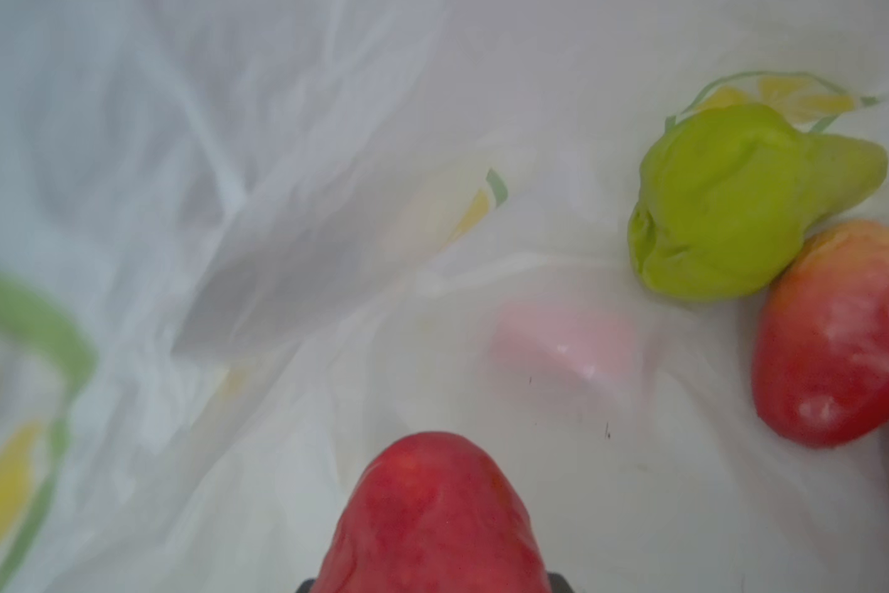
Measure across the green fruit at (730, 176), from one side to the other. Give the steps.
Physical size ≈ 6.0 cm
Edges: (682, 120), (795, 252)
Size in the image = √((795 − 682)² + (252 − 120)²) = 174 px
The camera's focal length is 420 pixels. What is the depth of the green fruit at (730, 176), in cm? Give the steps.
Distance = focal length × physical size ÷ size in the image = 420 × 6.0 ÷ 174 = 14.5 cm
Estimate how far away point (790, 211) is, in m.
0.14
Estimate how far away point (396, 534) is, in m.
0.08
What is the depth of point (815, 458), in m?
0.15
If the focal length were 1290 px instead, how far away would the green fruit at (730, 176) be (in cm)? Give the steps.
Distance = focal length × physical size ÷ size in the image = 1290 × 6.0 ÷ 174 = 44.5 cm
